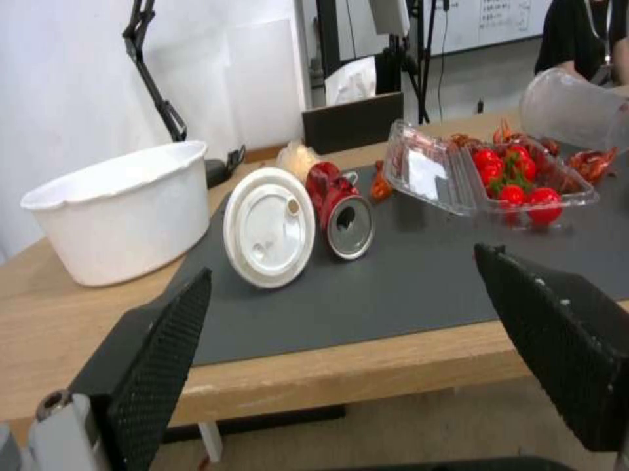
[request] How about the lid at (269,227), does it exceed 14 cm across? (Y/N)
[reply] N.
